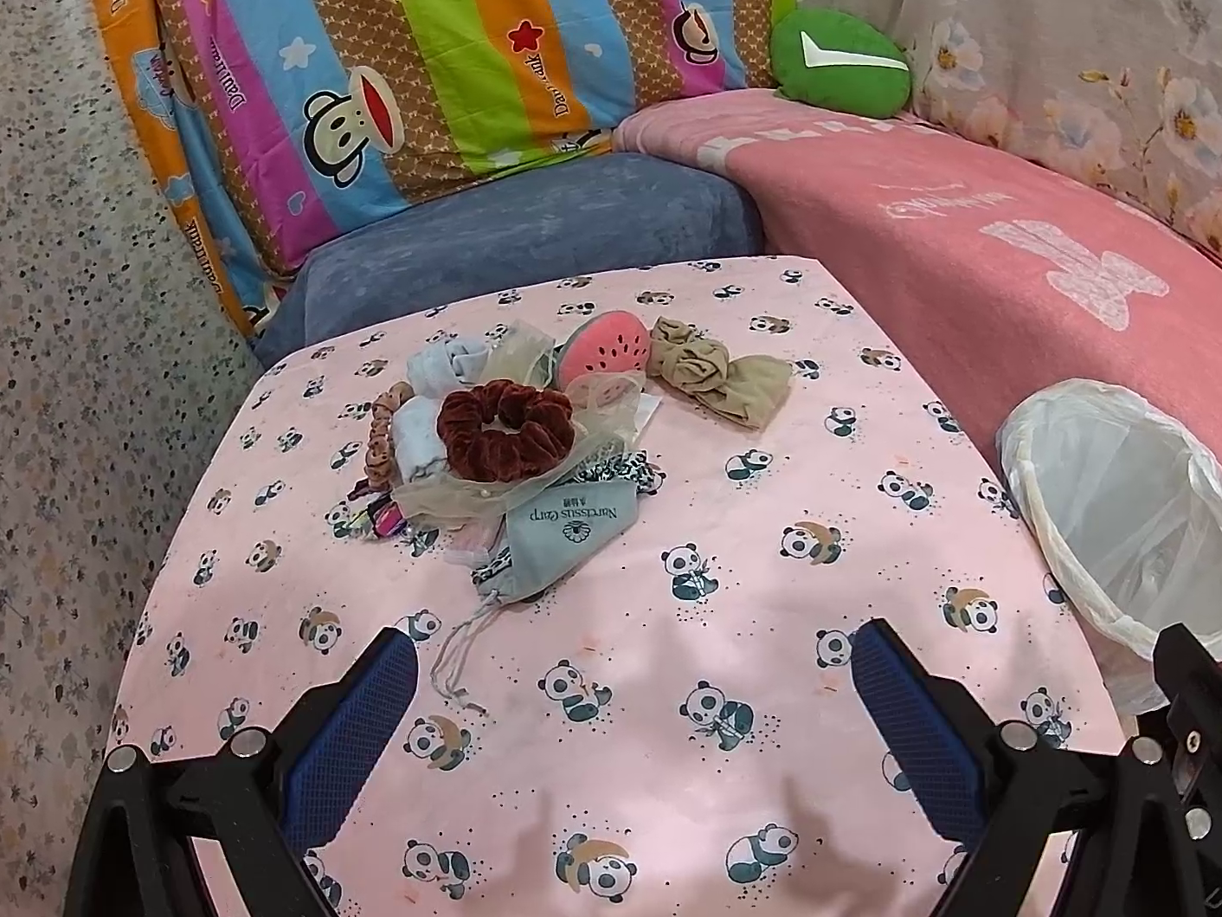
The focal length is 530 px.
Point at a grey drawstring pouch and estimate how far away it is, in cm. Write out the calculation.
Location: (560, 524)
Opposite edges: (477, 586), (628, 480)
Apparent size = sqrt((628 - 477)^2 + (586 - 480)^2) = 184 px
Real size: about 10.6 cm
Distance from the camera = focal length * real size / apparent size = 530 * 10.6 / 184 = 30.5 cm
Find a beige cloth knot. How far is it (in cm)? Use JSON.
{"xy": [720, 372], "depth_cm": 34.2}
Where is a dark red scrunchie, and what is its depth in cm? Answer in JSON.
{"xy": [504, 429], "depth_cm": 31.5}
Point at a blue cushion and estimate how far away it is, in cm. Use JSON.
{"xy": [525, 238], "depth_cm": 69.4}
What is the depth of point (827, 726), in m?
0.217
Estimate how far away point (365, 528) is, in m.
0.331
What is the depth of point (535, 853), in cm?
19.1
